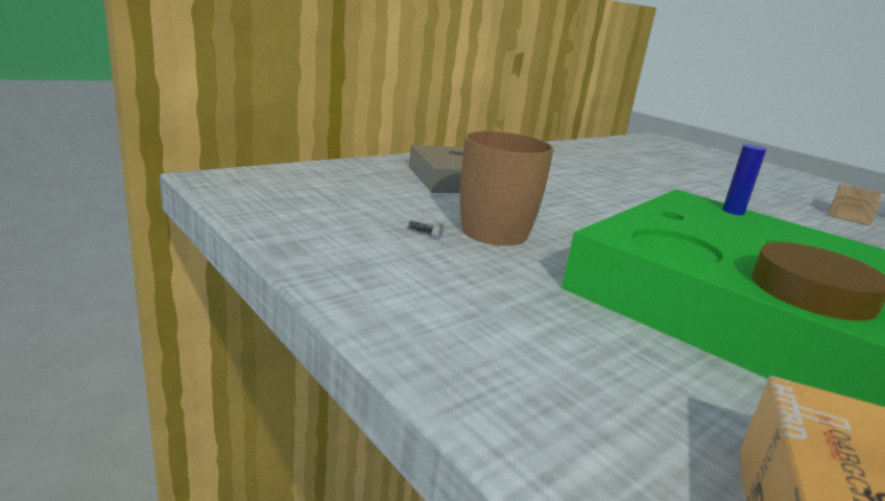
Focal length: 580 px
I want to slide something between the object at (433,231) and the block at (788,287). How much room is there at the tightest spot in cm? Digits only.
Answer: 8.4
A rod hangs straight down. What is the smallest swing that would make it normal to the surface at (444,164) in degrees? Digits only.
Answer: 1
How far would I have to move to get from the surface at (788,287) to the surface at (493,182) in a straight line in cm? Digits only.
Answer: 16.2
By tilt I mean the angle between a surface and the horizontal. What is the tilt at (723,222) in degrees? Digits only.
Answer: 0
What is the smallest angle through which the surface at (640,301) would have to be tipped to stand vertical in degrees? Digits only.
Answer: 0
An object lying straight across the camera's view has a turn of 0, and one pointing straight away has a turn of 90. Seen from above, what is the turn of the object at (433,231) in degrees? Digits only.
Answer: 23
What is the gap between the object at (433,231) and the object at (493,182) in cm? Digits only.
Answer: 1.5
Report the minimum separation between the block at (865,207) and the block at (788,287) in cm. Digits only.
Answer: 19.1
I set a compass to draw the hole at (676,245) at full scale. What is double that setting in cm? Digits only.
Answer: 4.6
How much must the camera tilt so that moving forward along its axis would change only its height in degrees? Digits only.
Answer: 67
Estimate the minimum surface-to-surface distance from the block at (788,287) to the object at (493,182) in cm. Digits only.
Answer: 4.5
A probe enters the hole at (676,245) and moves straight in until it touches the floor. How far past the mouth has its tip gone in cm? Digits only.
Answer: 0.3
